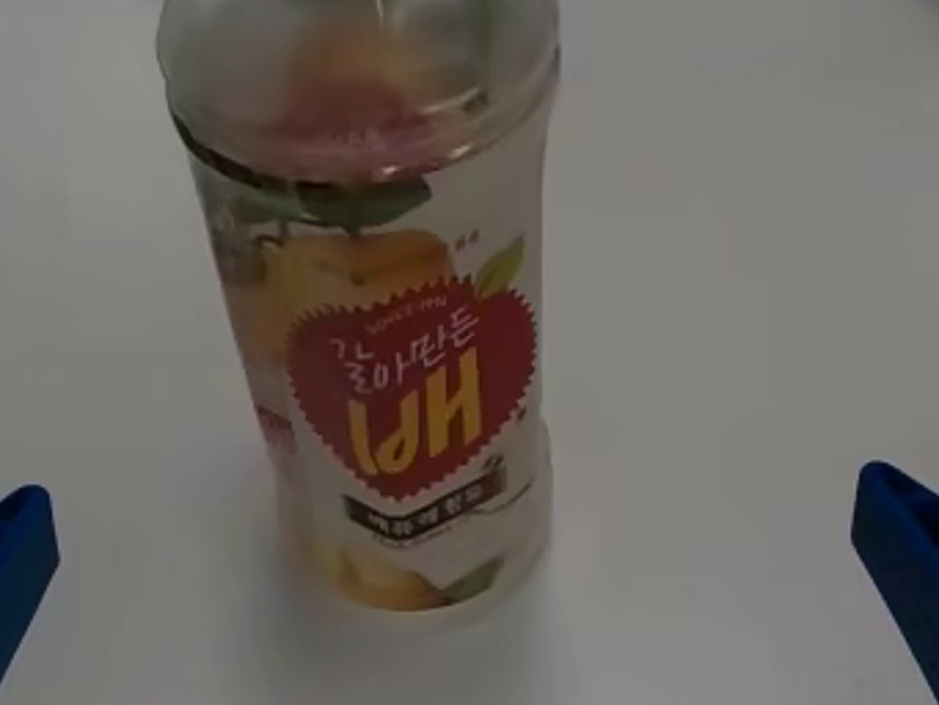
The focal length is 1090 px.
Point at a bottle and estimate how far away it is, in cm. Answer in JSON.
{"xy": [362, 72], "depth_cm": 15.7}
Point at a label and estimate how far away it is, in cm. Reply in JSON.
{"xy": [392, 373], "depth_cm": 19.1}
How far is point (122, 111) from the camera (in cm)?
40.7
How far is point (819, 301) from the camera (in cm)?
32.5
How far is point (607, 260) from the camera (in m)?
0.340
